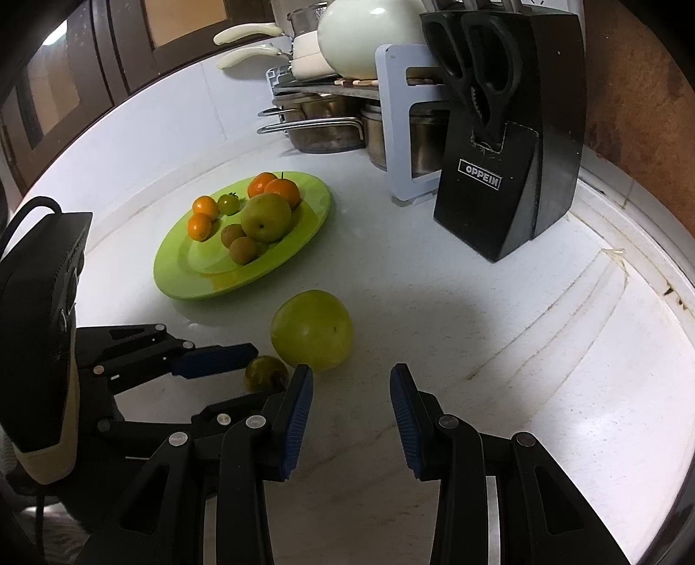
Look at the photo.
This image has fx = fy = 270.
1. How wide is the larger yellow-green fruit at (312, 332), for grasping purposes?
roughly 4.8 cm
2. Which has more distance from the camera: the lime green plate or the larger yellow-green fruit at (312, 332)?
The lime green plate, by depth.
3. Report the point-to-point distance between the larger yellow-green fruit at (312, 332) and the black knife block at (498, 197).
Just about 16.4 cm.
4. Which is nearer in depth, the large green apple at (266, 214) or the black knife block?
The black knife block is closest.
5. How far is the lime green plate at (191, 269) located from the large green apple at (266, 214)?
~10.8 cm
